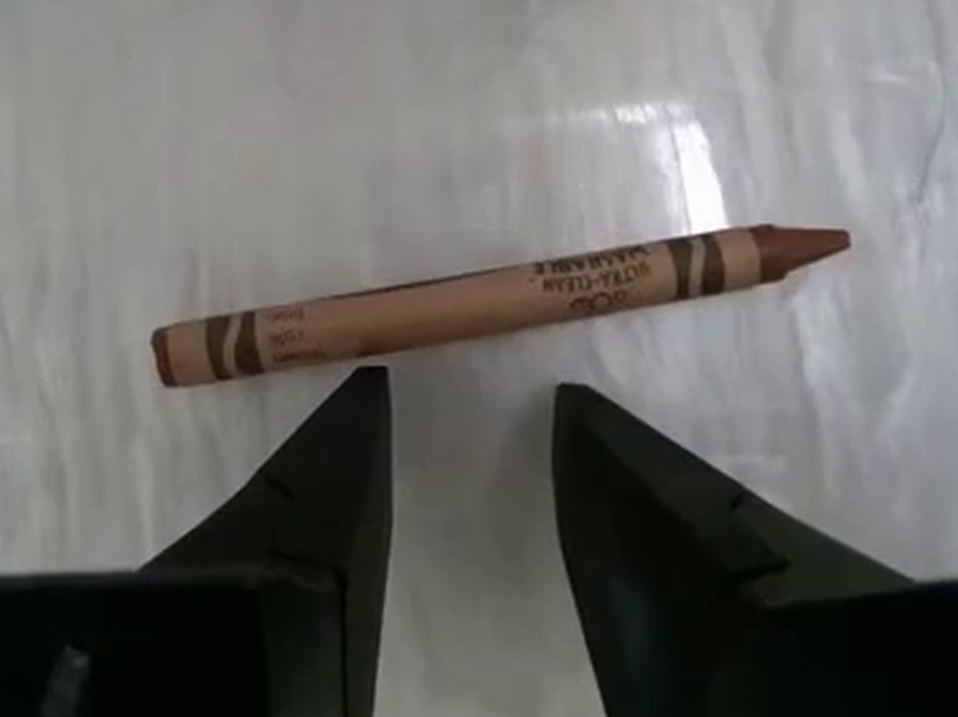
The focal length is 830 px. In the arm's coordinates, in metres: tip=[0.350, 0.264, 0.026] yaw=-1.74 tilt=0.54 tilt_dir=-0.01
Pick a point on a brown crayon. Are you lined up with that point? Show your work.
Brown crayon: at (499, 301)
Where the gripper would land: (488, 421)
Offset right in the image ≈ 0.001 m
Offset up in the image ≈ 0.015 m
Image right, in the arm's axes = (cos(yaw), sin(yaw)) = (cos(-1.74), sin(-1.74)) = (-0.168, -0.986)
Image up, in the arm's axes = (-sin(yaw), cos(yaw)) = (0.986, -0.168)
Move = offset right · image right + offset up · image up = 0.001 · (-0.168, -0.986) + 0.015 · (0.986, -0.168) = (0.015, -0.004) m
New position = tip + move = (0.350, 0.264) + (0.015, -0.004) = (0.365, 0.260) m
Length of the move = √(0.015² + (-0.004)²) = 0.016 m
Lined up (within 0.02 m)? 0.016 < 0.02, so yes
